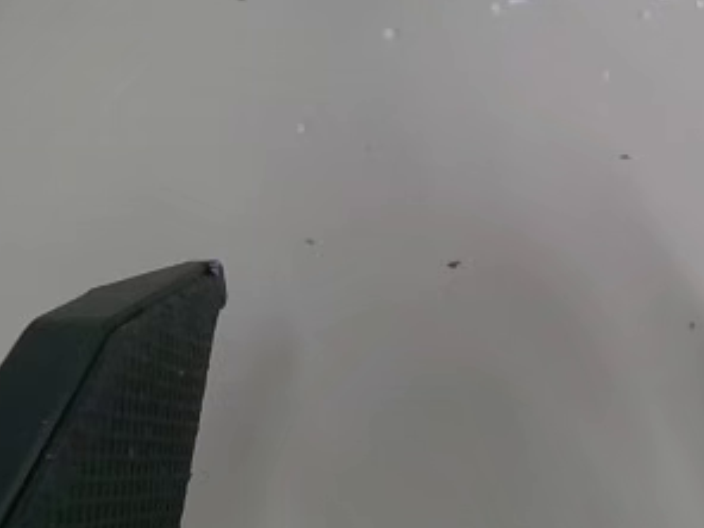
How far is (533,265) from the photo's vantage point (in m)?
0.162

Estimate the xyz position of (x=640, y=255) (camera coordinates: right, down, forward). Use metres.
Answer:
(0.051, -0.001, 0.163)

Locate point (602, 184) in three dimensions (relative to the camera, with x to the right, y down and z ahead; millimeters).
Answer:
(46, -15, 170)

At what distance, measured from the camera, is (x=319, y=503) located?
14.2 centimetres

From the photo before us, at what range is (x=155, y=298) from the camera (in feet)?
0.297

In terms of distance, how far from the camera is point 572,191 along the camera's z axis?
170mm

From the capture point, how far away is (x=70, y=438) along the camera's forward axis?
0.069 m

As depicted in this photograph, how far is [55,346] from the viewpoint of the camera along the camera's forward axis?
0.078 m

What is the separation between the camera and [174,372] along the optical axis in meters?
0.092

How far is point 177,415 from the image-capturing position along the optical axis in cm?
9.2

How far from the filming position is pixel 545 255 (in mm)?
163
